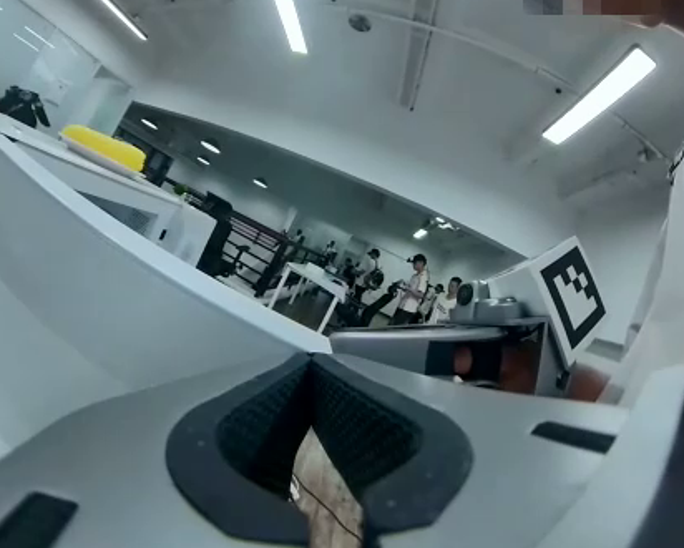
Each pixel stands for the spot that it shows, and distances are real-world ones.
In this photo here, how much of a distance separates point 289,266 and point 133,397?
3.065m

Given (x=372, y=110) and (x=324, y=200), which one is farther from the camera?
(x=324, y=200)

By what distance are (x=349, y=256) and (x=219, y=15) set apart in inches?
177.97

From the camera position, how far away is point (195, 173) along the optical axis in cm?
432.2

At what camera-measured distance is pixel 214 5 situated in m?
1.965

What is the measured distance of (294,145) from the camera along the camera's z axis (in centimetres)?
314.5

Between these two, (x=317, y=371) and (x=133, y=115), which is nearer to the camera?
(x=317, y=371)

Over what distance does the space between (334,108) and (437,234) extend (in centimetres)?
291.8

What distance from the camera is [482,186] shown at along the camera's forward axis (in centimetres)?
300.1

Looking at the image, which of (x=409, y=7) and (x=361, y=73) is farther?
(x=361, y=73)

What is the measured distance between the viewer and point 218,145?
165.15 inches

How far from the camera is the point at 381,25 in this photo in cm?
187.9

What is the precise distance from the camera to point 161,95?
3.176 m

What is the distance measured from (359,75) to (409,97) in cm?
73.5

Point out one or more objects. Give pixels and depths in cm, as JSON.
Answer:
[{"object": "door", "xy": [80, 296], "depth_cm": 10.4}]

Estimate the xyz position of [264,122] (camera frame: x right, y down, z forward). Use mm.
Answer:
(-1101, -2215, 3123)

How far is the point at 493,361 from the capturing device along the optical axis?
0.502 ft

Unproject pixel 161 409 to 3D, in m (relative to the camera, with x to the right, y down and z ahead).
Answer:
(-0.053, 0.044, 0.063)
